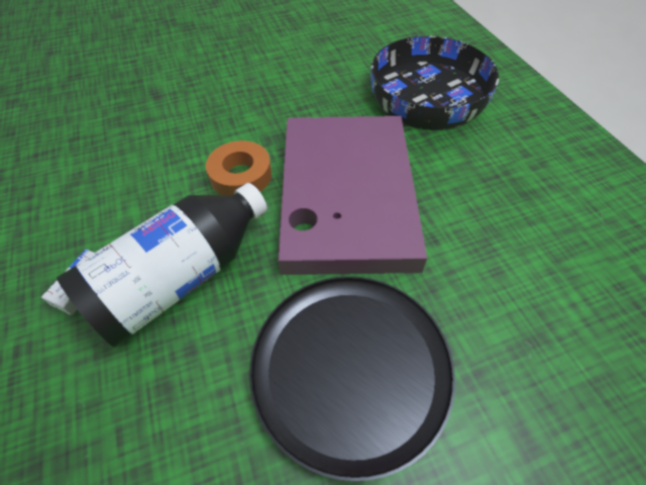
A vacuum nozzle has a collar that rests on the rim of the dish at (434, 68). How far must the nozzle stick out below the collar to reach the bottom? 3.2 cm
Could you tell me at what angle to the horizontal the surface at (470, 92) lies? 0°
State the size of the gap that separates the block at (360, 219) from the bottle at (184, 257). 1.3 cm
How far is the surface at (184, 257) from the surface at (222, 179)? 12.1 cm
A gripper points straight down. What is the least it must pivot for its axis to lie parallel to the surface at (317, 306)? 89°
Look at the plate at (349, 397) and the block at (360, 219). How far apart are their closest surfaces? 0.9 cm
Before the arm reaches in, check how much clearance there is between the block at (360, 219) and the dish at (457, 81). 0.9 cm
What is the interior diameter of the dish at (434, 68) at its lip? 14.2 cm
